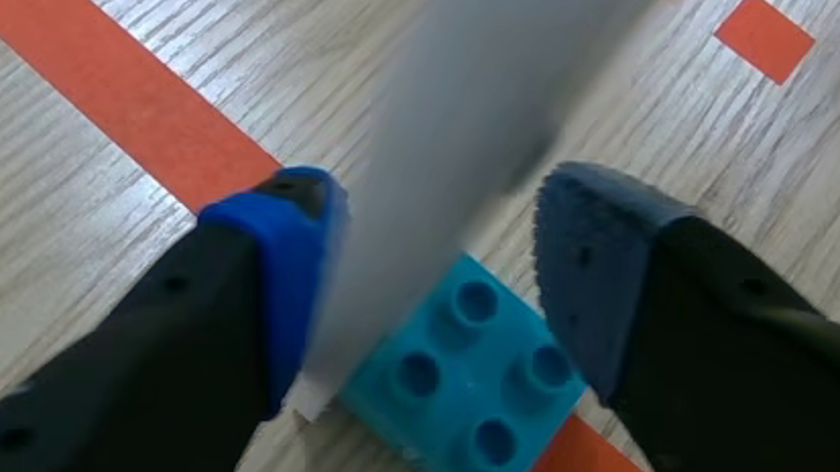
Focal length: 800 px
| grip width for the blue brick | 3.1 centimeters |
